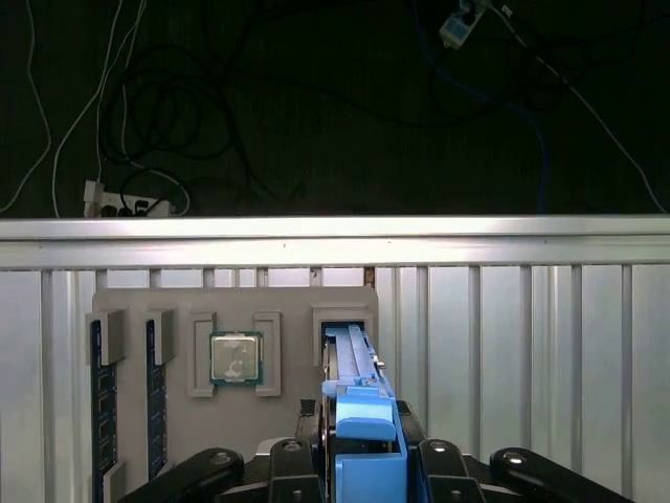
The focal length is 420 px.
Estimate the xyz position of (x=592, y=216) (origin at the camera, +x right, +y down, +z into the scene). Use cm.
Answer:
(19.7, -3.1, 31.5)

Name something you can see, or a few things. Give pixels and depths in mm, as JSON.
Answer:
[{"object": "disk", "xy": [365, 424], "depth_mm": 127}]

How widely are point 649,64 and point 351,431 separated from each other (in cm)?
147.5

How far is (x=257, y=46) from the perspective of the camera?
44.04 inches

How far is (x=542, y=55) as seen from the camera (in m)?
1.139

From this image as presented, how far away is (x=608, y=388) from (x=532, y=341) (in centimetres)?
7.1

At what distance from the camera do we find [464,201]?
1142 millimetres

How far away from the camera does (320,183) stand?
113.0 centimetres

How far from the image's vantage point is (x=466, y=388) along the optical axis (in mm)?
314

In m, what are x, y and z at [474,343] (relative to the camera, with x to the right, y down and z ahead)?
(0.106, 0.065, 0.314)

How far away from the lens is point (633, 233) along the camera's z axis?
1.036 feet

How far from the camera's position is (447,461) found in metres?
0.104

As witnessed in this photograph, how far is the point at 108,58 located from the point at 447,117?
94.7 cm

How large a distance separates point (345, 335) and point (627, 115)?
130.4 centimetres

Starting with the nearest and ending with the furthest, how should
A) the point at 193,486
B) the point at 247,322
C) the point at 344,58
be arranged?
the point at 193,486
the point at 247,322
the point at 344,58

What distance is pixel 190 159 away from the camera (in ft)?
3.694

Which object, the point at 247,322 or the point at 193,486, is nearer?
the point at 193,486

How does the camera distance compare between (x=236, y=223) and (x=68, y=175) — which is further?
(x=68, y=175)
